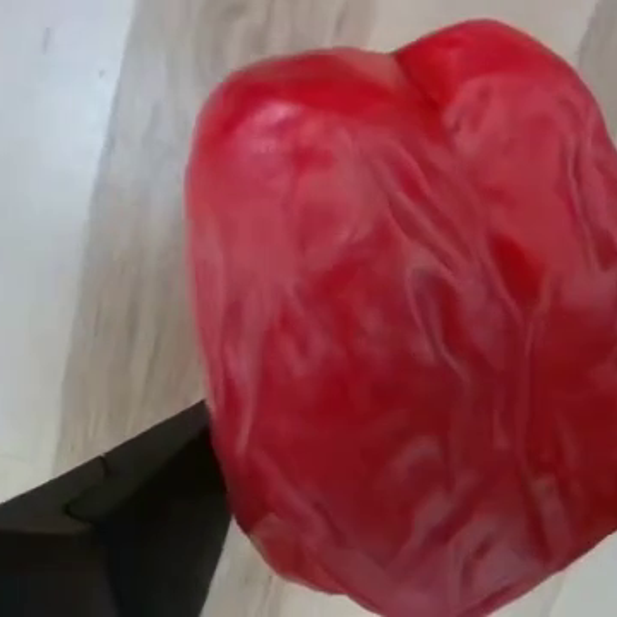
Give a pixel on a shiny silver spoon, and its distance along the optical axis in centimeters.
not visible
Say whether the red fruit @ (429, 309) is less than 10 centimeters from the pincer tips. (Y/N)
Y
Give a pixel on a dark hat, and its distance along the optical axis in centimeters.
not found
